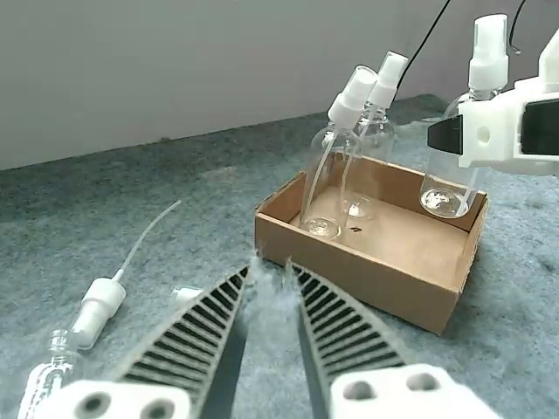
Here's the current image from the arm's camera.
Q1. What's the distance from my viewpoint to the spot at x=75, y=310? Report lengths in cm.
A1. ~26.7 cm

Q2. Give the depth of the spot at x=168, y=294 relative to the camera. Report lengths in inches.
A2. ~11.2 in

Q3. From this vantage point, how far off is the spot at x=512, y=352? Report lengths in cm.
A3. ~26.4 cm

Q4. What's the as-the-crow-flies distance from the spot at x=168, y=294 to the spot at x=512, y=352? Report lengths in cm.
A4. ~24.0 cm

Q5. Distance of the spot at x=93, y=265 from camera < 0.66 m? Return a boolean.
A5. true

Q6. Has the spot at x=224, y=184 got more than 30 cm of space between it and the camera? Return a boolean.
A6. true

